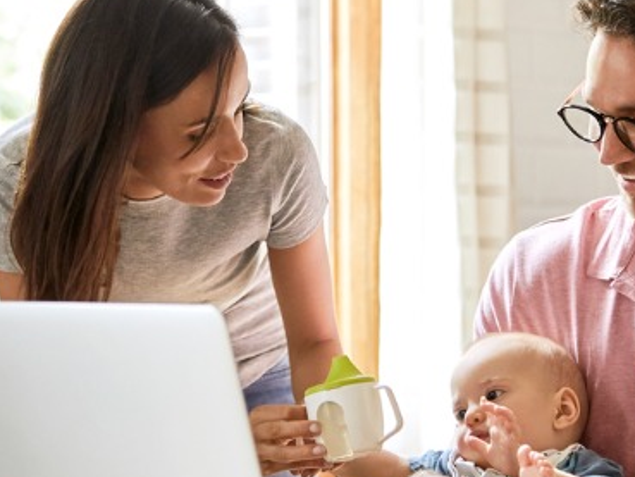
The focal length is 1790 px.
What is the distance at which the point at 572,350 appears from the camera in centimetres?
204

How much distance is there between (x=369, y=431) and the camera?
5.47ft

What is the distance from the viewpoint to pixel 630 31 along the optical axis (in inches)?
74.8

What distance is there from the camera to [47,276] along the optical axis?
7.02 feet

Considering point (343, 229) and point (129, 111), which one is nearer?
point (129, 111)

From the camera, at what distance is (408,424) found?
151 inches

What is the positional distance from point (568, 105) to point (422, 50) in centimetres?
184

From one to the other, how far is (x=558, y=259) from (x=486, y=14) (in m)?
1.85

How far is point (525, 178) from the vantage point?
13.4ft

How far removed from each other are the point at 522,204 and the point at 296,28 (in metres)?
0.75

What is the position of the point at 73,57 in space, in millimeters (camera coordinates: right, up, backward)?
(-278, 206, -2058)

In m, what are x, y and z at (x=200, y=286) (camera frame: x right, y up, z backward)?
(-0.16, -0.07, -2.43)

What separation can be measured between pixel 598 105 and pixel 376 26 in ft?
6.37

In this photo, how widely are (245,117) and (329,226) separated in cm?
153

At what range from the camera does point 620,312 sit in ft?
6.57

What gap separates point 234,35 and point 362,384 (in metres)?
0.59

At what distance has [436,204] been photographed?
3.86m

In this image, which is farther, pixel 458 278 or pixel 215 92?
pixel 458 278

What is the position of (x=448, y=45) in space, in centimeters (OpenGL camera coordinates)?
(28, 41, -383)

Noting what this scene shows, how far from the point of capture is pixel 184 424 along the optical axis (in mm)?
1325

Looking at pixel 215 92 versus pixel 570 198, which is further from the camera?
pixel 570 198
